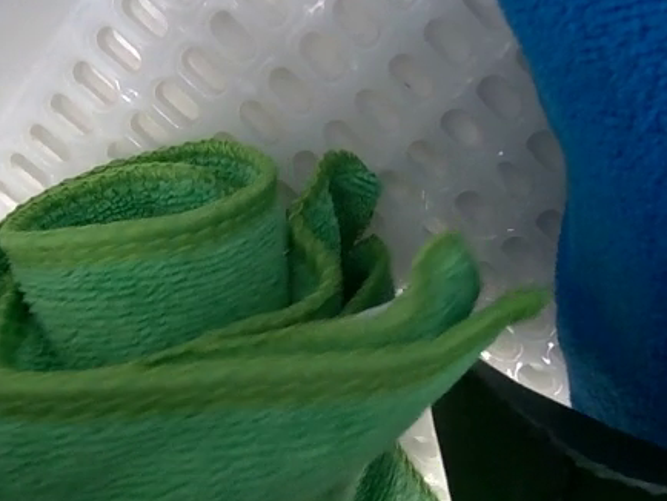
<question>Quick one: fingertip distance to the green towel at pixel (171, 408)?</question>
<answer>7.7 centimeters.</answer>
